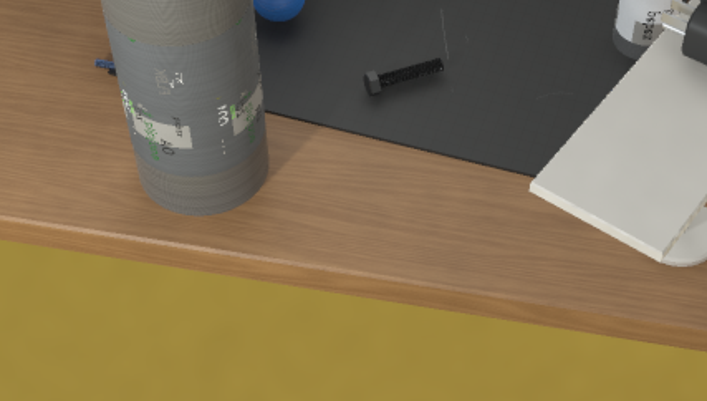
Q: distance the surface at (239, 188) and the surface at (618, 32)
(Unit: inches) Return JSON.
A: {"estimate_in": 11.9}
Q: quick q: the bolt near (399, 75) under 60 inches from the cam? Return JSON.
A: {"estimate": true}
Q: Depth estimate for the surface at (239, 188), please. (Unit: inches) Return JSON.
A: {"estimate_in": 36.3}
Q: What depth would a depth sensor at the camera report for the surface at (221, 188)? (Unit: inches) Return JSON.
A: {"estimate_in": 36.0}
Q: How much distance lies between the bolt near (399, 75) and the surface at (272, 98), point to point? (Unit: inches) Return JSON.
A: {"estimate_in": 3.6}
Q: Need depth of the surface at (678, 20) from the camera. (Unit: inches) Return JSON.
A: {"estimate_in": 30.7}
